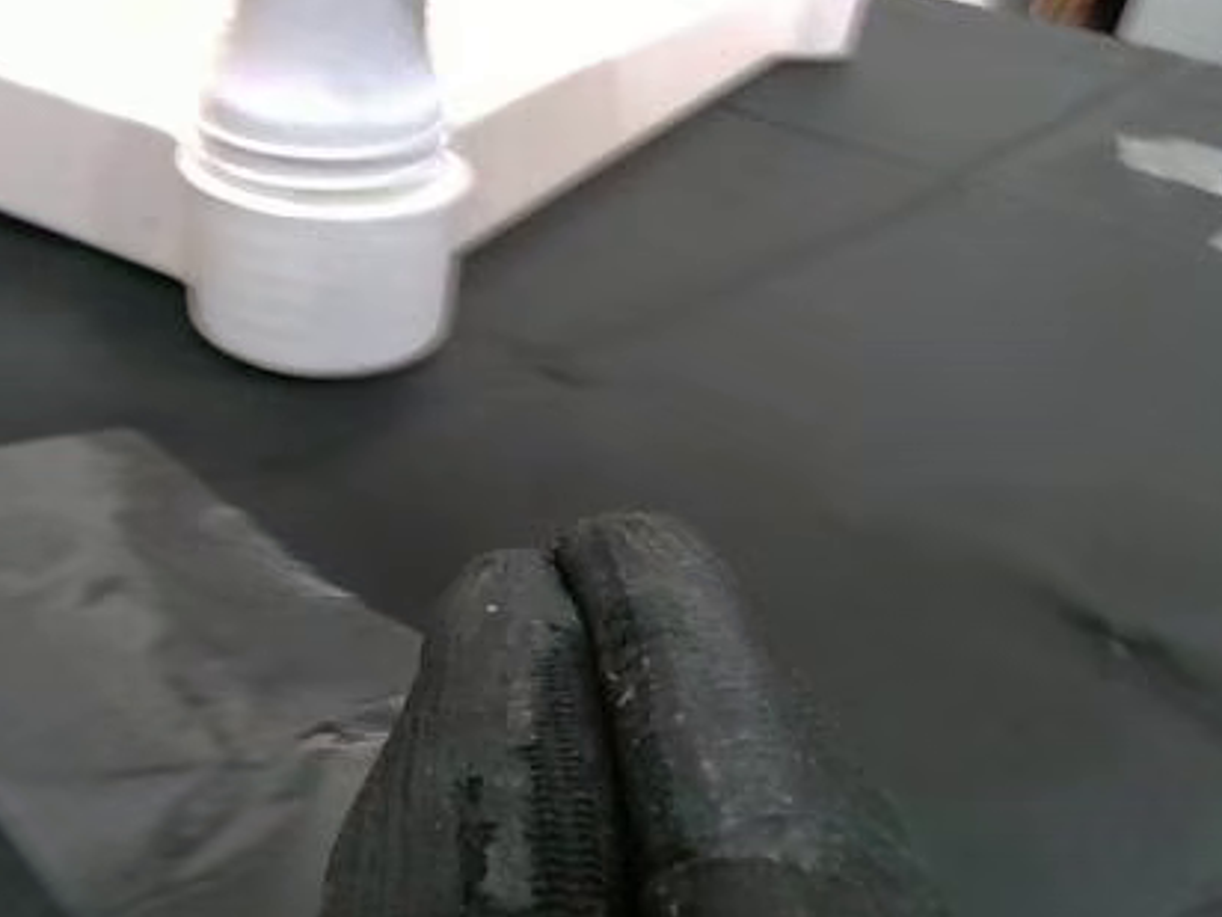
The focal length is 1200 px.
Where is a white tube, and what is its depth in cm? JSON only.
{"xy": [327, 179], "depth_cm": 22.7}
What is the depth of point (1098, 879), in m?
0.152
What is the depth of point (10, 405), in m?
0.216
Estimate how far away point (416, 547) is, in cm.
19.6
